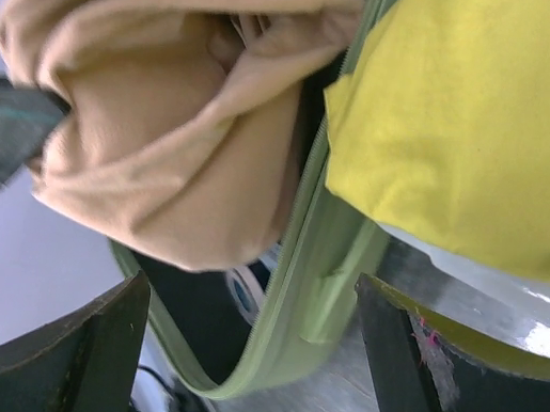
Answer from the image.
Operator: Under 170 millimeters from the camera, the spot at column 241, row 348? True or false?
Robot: False
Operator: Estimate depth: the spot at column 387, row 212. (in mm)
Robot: 191 millimeters
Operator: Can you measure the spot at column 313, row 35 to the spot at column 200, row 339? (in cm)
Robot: 28.0 centimeters
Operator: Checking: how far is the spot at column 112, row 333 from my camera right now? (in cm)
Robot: 10.6 centimeters
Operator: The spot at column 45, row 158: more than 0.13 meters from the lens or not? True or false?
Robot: True
